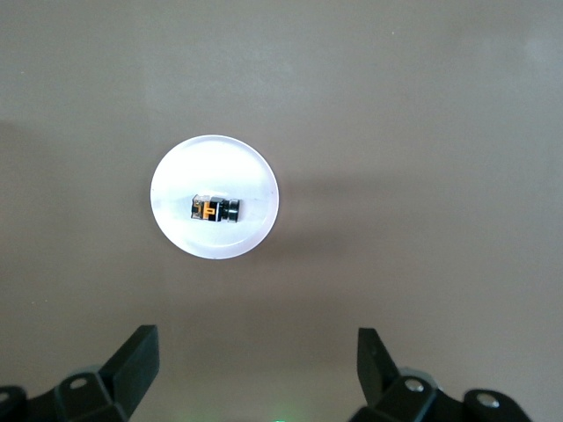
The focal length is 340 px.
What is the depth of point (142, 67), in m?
0.463
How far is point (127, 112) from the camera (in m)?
0.476
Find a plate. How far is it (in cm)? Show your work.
Pixel: (217, 166)
Opposite edges: (150, 196), (278, 196)
Apparent size = 278 - 150 = 128 px
Physical size ≈ 18.5 cm
Depth = focal length · physical size / apparent size = 340 · 18.5 / 128 = 49.1 cm
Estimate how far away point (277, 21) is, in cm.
45.8
